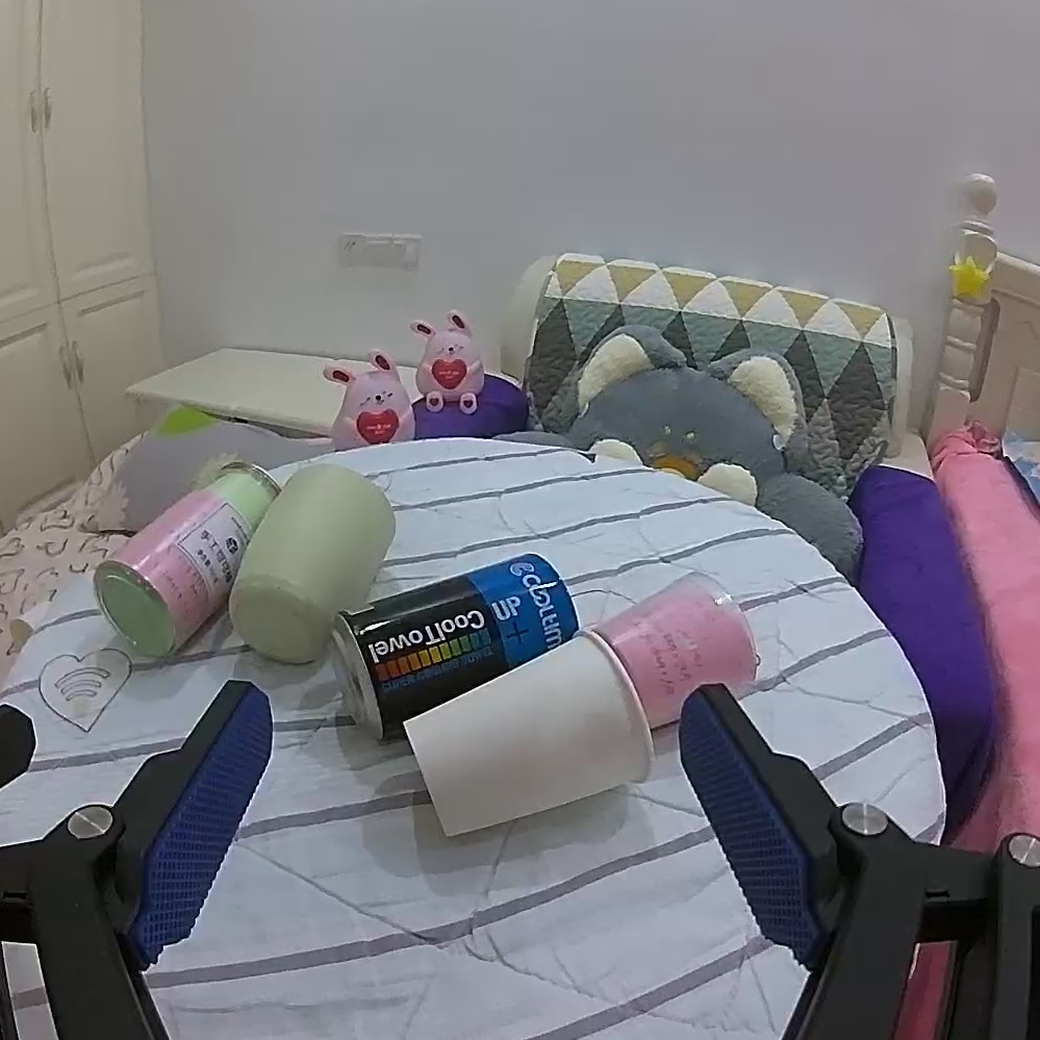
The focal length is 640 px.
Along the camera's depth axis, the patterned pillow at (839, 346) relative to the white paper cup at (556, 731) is farther.
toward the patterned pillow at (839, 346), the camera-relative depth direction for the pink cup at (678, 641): farther
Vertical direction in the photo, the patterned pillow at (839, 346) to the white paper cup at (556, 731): down.
